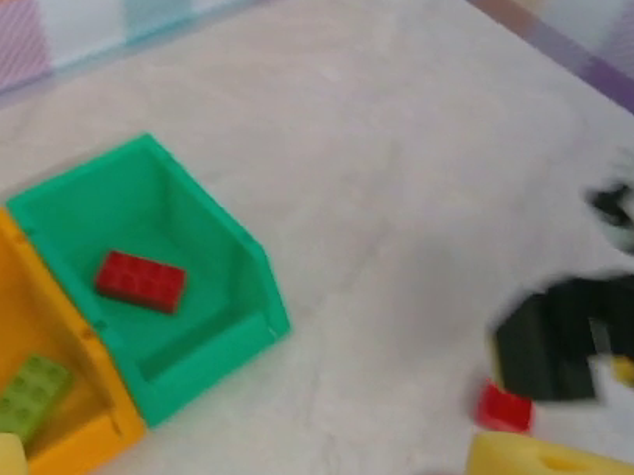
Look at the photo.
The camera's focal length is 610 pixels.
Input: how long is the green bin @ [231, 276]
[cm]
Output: 18.7 centimeters or so.
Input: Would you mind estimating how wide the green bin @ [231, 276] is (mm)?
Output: About 120 millimeters.
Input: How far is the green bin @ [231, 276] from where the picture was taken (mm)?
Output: Depth: 452 millimeters.
